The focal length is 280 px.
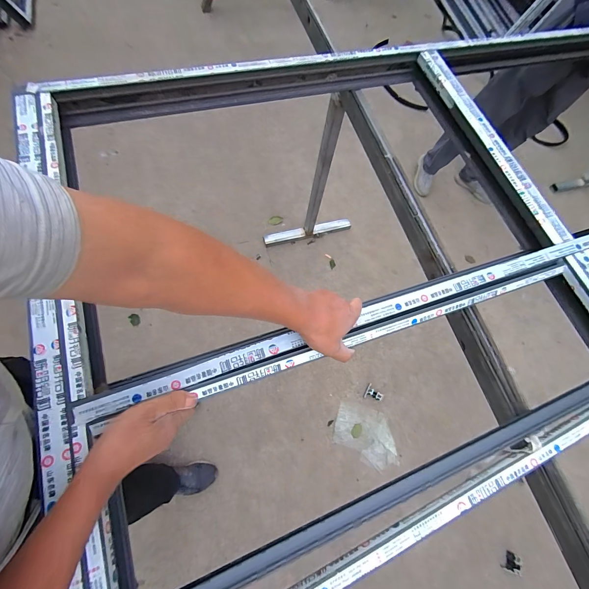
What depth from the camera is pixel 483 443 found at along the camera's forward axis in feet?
1.581

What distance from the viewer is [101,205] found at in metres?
0.227

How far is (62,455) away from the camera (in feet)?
1.227

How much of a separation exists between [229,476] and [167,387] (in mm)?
1008

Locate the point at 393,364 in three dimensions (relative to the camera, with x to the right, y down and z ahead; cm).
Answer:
(48.1, 34.2, 137.5)

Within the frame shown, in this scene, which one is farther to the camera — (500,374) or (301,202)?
(301,202)

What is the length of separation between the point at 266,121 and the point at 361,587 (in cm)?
225.5

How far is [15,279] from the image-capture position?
179mm

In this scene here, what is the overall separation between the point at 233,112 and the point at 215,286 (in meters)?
1.722

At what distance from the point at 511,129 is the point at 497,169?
1.064 meters

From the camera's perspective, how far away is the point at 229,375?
43.3 centimetres

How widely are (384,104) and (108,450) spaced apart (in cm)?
239.4

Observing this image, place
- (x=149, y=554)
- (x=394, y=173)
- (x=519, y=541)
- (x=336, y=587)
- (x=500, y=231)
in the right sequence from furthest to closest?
(x=500, y=231), (x=519, y=541), (x=149, y=554), (x=394, y=173), (x=336, y=587)

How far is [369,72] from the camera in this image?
2.531ft

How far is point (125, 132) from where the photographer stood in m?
1.757

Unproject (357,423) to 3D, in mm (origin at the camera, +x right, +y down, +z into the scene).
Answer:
(287, 589, 1288)

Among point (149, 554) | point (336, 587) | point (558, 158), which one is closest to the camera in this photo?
point (336, 587)

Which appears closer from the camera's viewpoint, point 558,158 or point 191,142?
point 191,142

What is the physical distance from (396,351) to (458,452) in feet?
3.192

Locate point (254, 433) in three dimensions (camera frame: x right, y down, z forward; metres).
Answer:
(-0.178, 0.613, 1.246)

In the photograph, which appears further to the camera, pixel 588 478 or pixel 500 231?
pixel 500 231

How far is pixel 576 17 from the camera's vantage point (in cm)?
98.7

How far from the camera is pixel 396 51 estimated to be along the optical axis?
75.8cm
